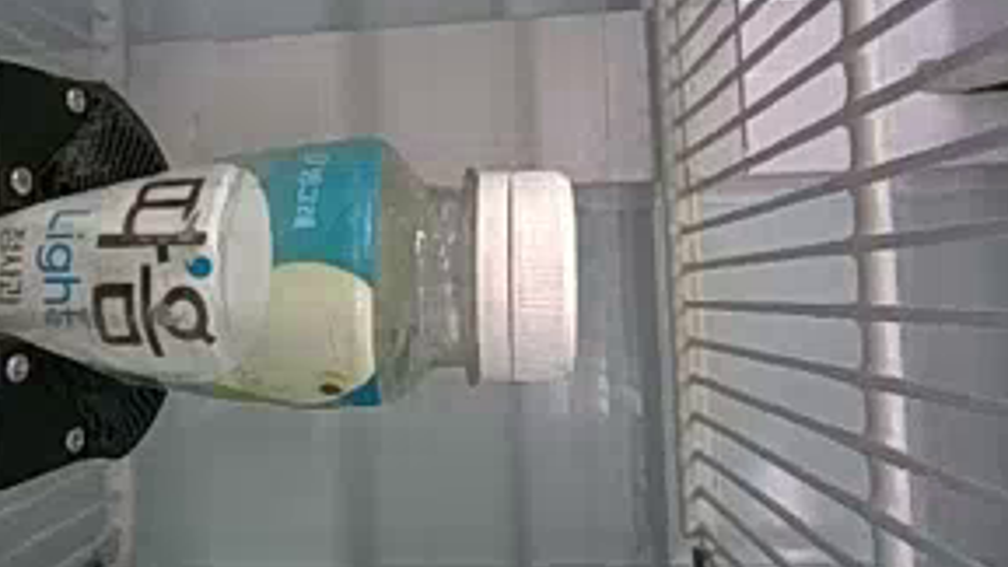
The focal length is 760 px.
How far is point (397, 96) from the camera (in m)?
0.376
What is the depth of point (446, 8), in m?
0.387
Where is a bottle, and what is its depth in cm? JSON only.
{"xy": [285, 278], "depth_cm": 12.8}
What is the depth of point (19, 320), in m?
0.139
